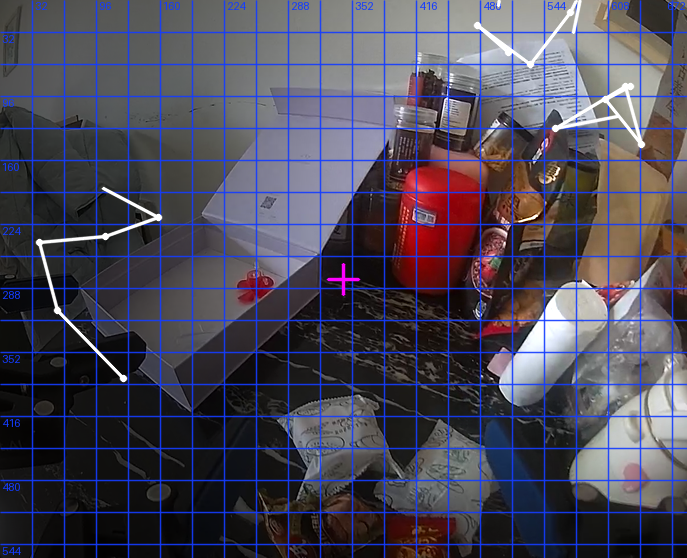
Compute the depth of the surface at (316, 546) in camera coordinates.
around 0.163 m

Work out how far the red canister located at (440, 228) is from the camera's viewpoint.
around 0.407 m

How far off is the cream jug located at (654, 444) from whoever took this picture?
around 0.145 m

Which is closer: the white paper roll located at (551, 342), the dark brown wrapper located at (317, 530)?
the dark brown wrapper

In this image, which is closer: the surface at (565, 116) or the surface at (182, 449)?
the surface at (182, 449)

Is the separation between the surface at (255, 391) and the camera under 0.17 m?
no

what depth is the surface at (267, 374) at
around 0.340 m

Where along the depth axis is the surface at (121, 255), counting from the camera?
around 0.882 m

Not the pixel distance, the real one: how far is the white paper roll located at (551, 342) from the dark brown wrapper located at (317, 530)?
around 0.235 m

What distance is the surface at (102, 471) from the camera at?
around 0.226 m

